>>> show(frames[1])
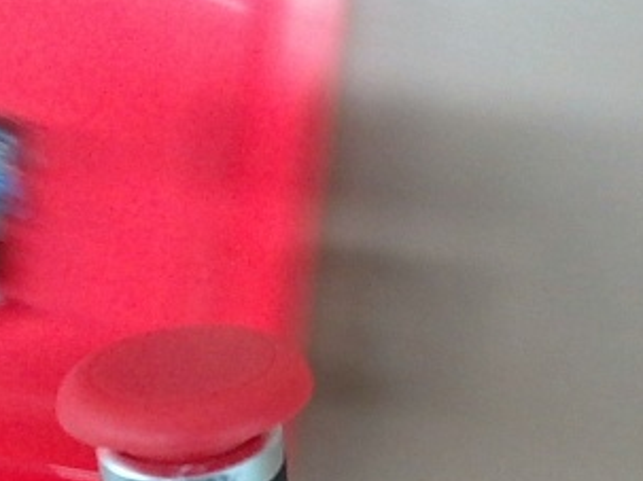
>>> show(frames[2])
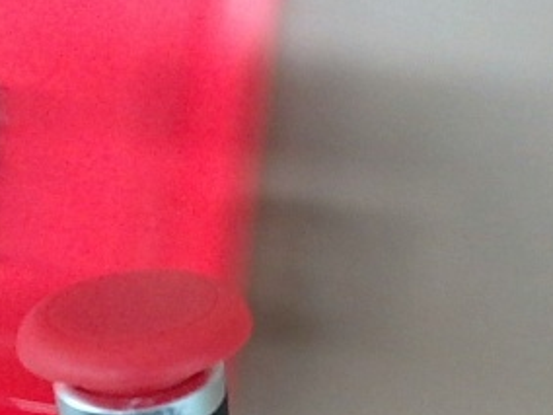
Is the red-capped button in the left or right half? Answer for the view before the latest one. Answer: left
